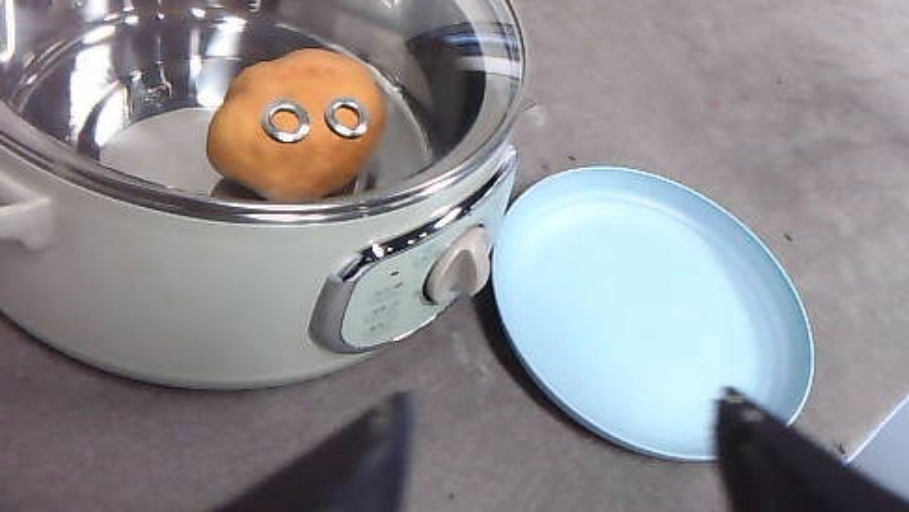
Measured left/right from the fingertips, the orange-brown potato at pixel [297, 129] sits 11.4 cm left.
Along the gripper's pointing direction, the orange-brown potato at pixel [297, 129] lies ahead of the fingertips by 23.9 cm.
